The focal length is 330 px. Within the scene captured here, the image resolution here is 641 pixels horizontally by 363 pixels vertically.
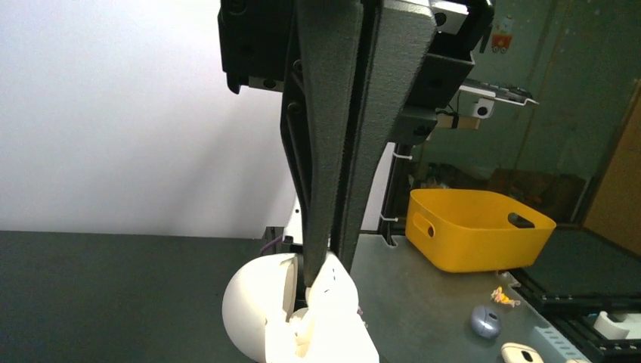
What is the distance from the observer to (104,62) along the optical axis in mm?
615

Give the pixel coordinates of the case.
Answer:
(258, 310)

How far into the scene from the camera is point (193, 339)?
45.7cm

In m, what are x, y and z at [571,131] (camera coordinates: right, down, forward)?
(2.255, -0.474, 2.951)

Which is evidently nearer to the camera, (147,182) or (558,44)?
(147,182)

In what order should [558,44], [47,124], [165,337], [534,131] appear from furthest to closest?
1. [534,131]
2. [558,44]
3. [47,124]
4. [165,337]

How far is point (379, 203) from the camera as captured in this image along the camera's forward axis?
823mm

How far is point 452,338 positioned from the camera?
1.718 ft

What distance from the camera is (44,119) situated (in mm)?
629

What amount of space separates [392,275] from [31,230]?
769 millimetres

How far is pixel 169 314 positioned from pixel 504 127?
3032 mm

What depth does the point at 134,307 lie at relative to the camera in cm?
50.0

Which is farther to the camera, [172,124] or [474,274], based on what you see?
[474,274]

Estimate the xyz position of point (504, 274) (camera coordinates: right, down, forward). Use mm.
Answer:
(404, 202, 728)

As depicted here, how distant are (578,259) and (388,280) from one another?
111.30 inches

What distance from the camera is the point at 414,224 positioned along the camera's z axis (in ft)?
2.543

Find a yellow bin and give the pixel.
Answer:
(477, 228)

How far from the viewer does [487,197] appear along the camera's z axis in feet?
2.929

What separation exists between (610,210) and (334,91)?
4.091 meters
